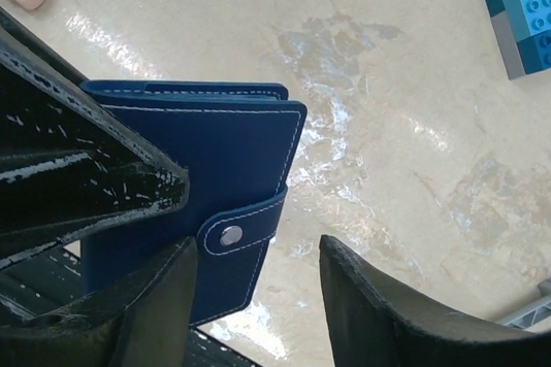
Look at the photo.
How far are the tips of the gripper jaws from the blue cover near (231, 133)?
It measures 4.2 centimeters.

